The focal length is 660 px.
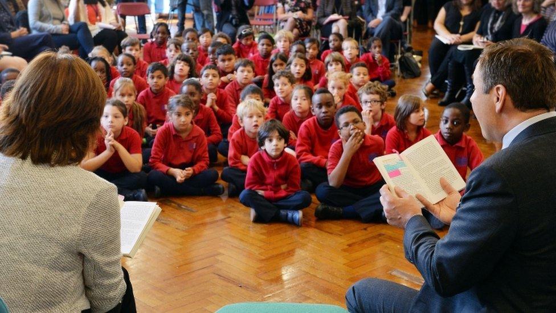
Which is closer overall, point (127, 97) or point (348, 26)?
point (127, 97)

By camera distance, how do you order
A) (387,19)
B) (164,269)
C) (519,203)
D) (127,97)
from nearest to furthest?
(519,203), (164,269), (127,97), (387,19)

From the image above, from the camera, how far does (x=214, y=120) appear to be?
4.81 metres

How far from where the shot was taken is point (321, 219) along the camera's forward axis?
3.65m

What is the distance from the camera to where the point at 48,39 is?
22.0 feet

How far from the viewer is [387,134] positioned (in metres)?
3.94

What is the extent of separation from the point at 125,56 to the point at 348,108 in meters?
2.60

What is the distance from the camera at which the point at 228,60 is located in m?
6.14

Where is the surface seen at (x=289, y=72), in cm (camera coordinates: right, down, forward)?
(9, -65, 512)

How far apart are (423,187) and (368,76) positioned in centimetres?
365

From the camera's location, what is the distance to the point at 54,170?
1.49 metres

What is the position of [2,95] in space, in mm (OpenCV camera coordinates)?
(-1695, -375, 4082)

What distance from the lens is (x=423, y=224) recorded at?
66.1 inches

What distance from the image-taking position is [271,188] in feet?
12.1

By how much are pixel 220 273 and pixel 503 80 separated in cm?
175

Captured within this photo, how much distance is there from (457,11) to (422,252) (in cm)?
549

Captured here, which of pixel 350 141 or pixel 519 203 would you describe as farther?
pixel 350 141

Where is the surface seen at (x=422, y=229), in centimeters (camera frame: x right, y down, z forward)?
(36, 18, 166)

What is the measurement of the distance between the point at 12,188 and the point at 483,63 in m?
1.10

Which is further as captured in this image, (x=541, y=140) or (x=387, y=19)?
(x=387, y=19)

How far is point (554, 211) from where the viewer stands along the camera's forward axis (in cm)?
141

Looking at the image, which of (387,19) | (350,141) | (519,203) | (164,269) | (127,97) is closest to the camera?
(519,203)

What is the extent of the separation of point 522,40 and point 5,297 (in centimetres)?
136
